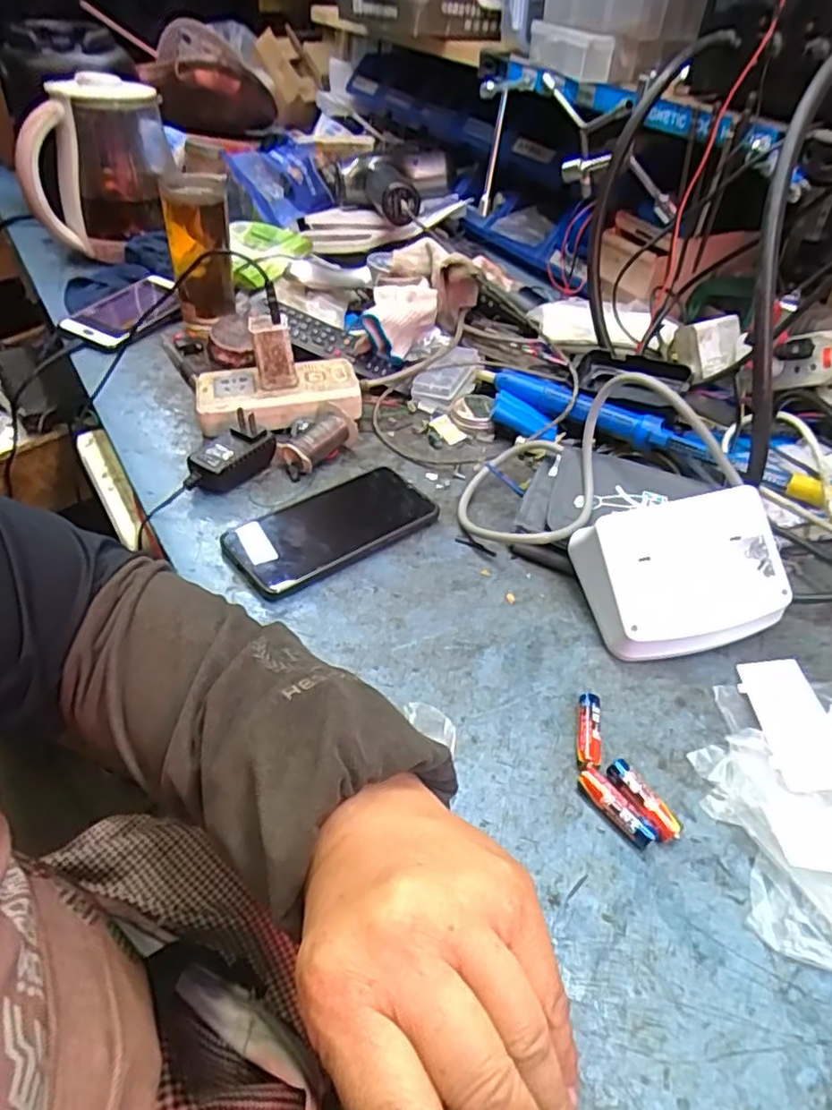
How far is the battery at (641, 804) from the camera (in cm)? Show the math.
Edges: (612, 762), (676, 840)
True size: about 5.6 cm
Apparent size = sqrt((676 - 612)^2 + (840 - 762)^2) = 101 px
Focal length: about 660 px
Depth = focal length * true size / apparent size = 660 * 5.6 / 101 = 36.6 cm
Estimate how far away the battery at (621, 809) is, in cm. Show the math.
Edges: (581, 771), (647, 846)
True size: about 5.6 cm
Apparent size = sqrt((647 - 581)^2 + (846 - 771)^2) = 100 px
Depth = focal length * true size / apparent size = 660 * 5.6 / 100 = 37.0 cm
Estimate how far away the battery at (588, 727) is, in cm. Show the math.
Edges: (588, 692), (588, 768)
True size: about 4.6 cm
Apparent size = 768 - 692 = 76 px
Depth = focal length * true size / apparent size = 660 * 4.6 / 76 = 39.9 cm
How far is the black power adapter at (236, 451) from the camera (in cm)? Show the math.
Edges: (187, 488), (257, 426)
True size: about 7.8 cm
Apparent size = sqrt((257 - 187)^2 + (488 - 426)^2) = 94 px
Depth = focal length * true size / apparent size = 660 * 7.8 / 94 = 54.8 cm
